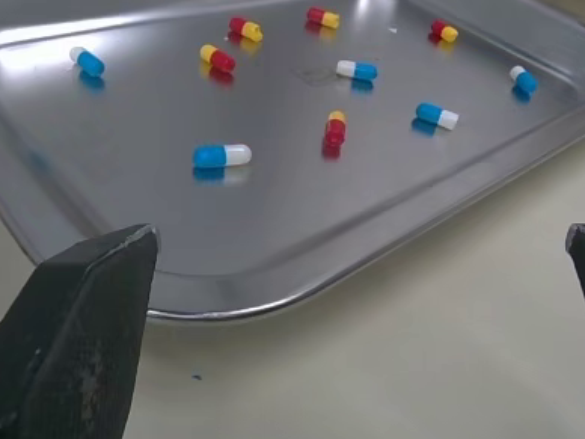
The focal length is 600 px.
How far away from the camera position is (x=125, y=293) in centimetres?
8.7

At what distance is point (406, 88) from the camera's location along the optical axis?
10.52 inches

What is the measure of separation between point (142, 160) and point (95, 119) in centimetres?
2.8

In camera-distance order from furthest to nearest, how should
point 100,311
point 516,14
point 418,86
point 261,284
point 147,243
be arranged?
point 516,14 > point 418,86 > point 261,284 > point 147,243 > point 100,311

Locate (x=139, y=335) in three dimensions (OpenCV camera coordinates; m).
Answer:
(-0.024, 0.018, 0.095)

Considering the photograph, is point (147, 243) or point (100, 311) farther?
point (147, 243)

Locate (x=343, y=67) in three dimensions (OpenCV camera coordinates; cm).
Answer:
(2.3, -6.9, 26.4)

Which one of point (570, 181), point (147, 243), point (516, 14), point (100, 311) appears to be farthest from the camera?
point (516, 14)

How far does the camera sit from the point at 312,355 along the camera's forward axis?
0.473 feet

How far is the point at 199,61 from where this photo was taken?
0.827 feet

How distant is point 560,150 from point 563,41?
0.140 meters

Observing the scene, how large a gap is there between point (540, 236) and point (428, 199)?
0.175 feet

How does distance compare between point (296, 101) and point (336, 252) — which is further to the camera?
point (296, 101)

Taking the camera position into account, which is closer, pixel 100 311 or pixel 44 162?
pixel 100 311

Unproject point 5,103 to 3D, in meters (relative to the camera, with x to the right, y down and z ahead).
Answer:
(-0.098, -0.040, 0.204)

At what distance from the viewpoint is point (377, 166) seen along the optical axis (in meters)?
0.213

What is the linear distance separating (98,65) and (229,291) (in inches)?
5.47

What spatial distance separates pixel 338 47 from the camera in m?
0.289

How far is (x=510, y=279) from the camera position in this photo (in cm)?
17.6

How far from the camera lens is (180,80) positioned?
0.776ft

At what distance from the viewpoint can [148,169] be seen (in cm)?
19.0

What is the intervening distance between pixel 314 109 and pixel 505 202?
3.26 inches
